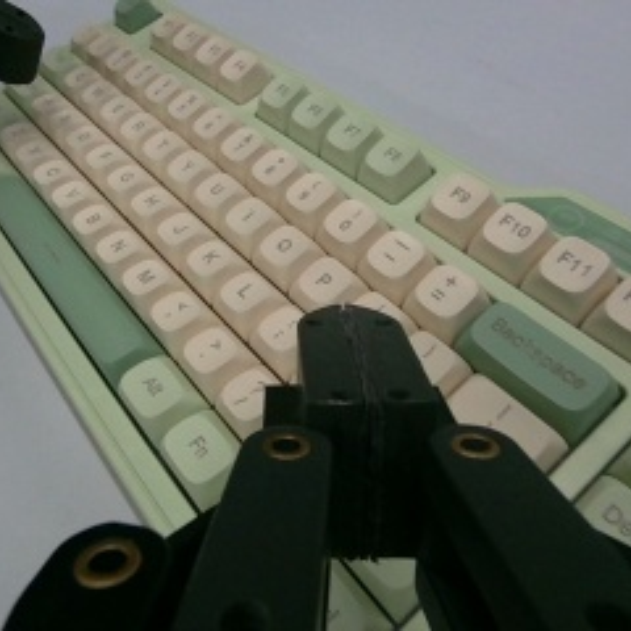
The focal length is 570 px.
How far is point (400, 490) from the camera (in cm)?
7.6
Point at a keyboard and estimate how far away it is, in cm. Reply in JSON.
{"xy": [190, 201], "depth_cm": 20.0}
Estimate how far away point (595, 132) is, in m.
0.227
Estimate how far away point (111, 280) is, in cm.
18.5
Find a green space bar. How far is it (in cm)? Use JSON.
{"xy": [111, 332], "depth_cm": 16.8}
